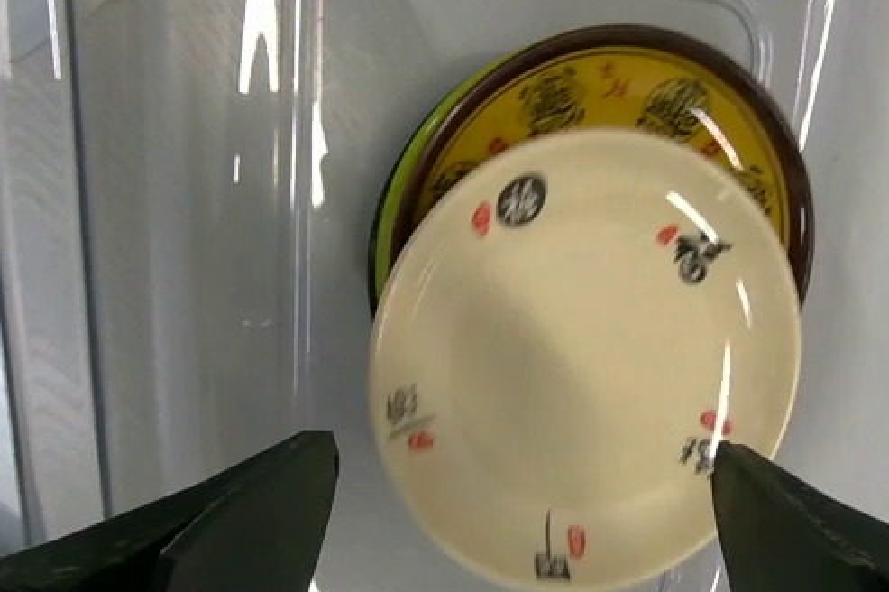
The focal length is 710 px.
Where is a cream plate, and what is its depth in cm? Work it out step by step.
Position in the image: (590, 320)
Opposite edges: (445, 548), (720, 170)
Size in the image = √((720 − 445)² + (548 − 170)²) = 467 px
Actual size ≈ 14.2 cm
Depth = focal length × actual size / size in the image = 710 × 14.2 / 467 = 21.6 cm
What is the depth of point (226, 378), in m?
0.251
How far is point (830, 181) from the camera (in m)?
0.325
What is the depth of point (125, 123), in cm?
21.7
